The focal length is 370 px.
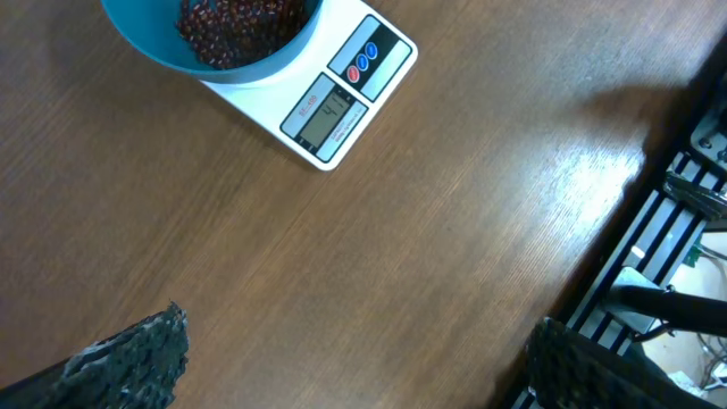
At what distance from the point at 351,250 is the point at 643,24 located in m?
0.388

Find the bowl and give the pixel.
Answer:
(244,74)

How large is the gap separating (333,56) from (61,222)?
0.986 ft

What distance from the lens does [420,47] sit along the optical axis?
0.373m

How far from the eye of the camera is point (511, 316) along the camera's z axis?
0.356 meters

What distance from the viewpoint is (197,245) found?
34.8 cm

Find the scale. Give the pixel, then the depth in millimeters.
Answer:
(329, 108), 345 millimeters

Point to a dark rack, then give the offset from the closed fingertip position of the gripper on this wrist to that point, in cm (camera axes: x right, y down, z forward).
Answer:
(670,261), offset (29.5, 2.0, 25.5)

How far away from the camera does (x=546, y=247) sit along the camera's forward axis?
1.190ft

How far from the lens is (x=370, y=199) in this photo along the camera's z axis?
359 millimetres

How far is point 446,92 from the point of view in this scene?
0.371 metres

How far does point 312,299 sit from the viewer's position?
0.349m

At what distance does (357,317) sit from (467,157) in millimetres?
189

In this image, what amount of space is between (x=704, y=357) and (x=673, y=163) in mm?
190

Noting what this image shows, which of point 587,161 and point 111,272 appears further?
point 587,161

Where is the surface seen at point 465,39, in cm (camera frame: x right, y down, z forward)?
(10.3, -17.0, 37.6)

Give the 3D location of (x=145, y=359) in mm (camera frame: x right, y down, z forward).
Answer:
(-46, 33, 78)

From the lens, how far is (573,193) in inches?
14.50

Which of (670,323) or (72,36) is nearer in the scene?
(670,323)

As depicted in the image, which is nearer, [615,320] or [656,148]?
[615,320]
